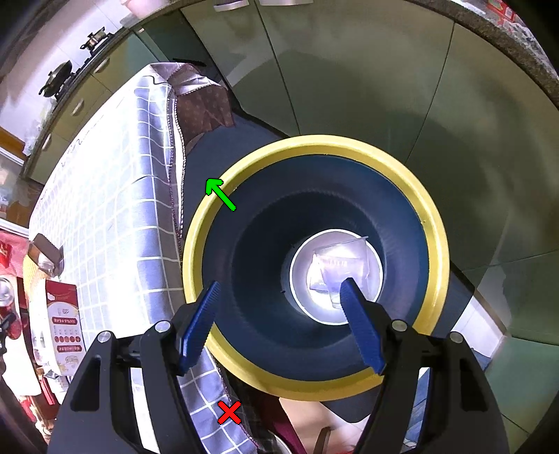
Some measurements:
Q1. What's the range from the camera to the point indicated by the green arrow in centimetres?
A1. 102

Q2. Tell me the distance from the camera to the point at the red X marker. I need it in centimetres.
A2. 14

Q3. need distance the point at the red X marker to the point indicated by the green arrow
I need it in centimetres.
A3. 102

